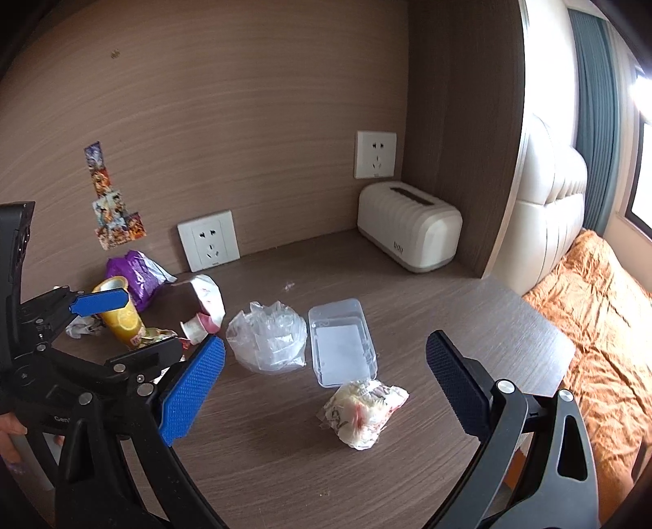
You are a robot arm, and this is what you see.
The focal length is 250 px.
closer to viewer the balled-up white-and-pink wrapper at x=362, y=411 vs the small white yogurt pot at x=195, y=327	balled-up white-and-pink wrapper
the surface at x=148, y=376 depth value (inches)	4
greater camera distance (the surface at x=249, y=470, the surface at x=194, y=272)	surface at x=194, y=272
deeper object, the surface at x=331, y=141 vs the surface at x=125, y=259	surface at x=331, y=141
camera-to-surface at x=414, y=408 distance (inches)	8
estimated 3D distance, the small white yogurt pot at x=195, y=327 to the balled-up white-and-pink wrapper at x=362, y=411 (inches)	8
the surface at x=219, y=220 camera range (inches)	14
